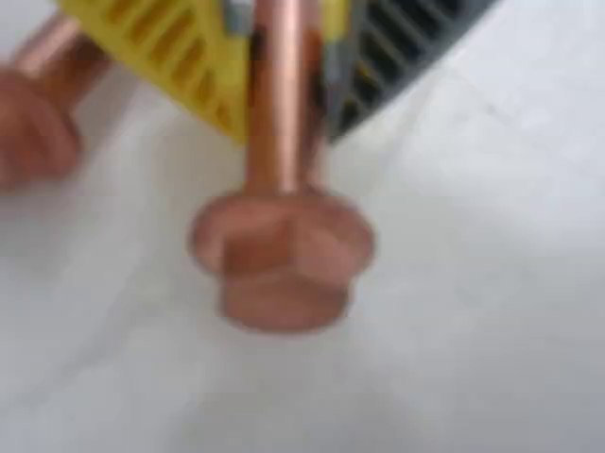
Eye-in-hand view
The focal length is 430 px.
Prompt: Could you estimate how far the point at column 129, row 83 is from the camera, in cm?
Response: around 13.1 centimetres

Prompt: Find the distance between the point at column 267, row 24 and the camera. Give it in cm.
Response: around 8.5 centimetres

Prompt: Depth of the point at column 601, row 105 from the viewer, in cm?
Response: around 12.0 centimetres

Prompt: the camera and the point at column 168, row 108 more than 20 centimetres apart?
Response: no

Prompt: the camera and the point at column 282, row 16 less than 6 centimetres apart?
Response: no

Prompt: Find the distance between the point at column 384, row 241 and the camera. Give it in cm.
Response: around 14.3 centimetres

